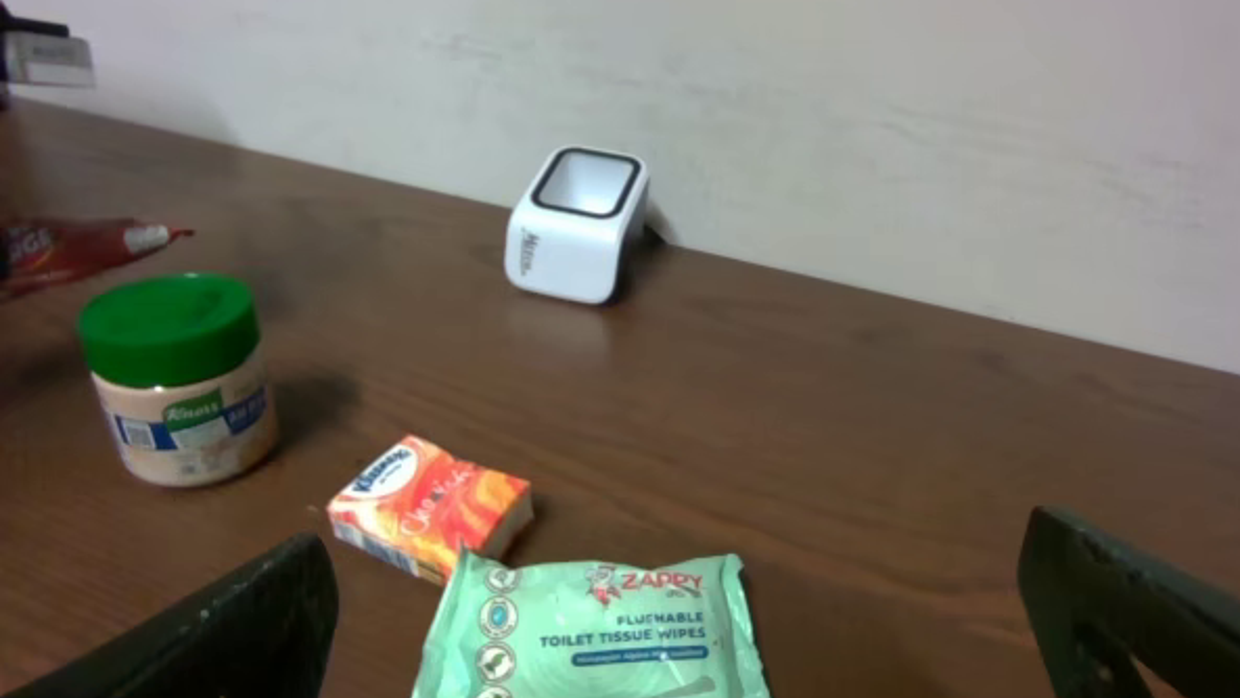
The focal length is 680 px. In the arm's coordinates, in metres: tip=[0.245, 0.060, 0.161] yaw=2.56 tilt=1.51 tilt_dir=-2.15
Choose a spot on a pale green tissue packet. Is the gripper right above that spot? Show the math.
Pale green tissue packet: at (582, 636)
Spot straight below the gripper: below the picture
Gap right in the picture ≈ -0.015 m
Gap up in the picture ≈ 0.094 m
Picture right, in the arm's axes = (cos(yaw), sin(yaw)) = (cos(2.56), sin(2.56)) = (-0.836, 0.549)
Picture up, in the arm's axes = (-sin(yaw), cos(yaw)) = (-0.549, -0.836)
Move = gap right × picture right + gap up × picture up = -0.015 × (-0.836, 0.549) + 0.094 × (-0.549, -0.836) = (-0.039, -0.087) m
Target = tip + move = (0.245, 0.060) + (-0.039, -0.087) = (0.206, -0.027) m
Distance to move = √((-0.039)² + (-0.087)²) = 0.095 m
Lined up (within 0.02 m)? 0.095 ≥ 0.02, so no
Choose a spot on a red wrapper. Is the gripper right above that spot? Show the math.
Red wrapper: at (57, 251)
Spot straight below the gripper: below the picture
Gap right in the picture ≈ -0.298 m
Gap up in the picture ≈ 0.243 m
Picture right, in the arm's axes = (cos(yaw), sin(yaw)) = (cos(2.56), sin(2.56)) = (-0.836, 0.549)
Picture up, in the arm's axes = (-sin(yaw), cos(yaw)) = (-0.549, -0.836)
Move = gap right × picture right + gap up × picture up = -0.298 × (-0.836, 0.549) + 0.243 × (-0.549, -0.836) = (0.116, -0.367) m
Target = tip + move = (0.245, 0.060) + (0.116, -0.367) = (0.361, -0.307) m
Distance to move = √(0.116² + (-0.367)²) = 0.385 m
Lined up (within 0.02 m)? 0.385 ≥ 0.02, so no
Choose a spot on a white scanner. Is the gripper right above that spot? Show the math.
White scanner: at (578, 214)
Spot straight below the gripper: below the picture
Gap right in the picture ≈ -0.058 m
Gap up in the picture ≈ 0.420 m
Picture right, in the arm's axes = (cos(yaw), sin(yaw)) = (cos(2.56), sin(2.56)) = (-0.836, 0.549)
Picture up, in the arm's axes = (-sin(yaw), cos(yaw)) = (-0.549, -0.836)
Move = gap right × picture right + gap up × picture up = -0.058 × (-0.836, 0.549) + 0.420 × (-0.549, -0.836) = (-0.182, -0.383) m
Target = tip + move = (0.245, 0.060) + (-0.182, -0.383) = (0.063, -0.323) m
Distance to move = √((-0.182)² + (-0.383)²) = 0.424 m
Lined up (within 0.02 m)? 0.424 ≥ 0.02, so no
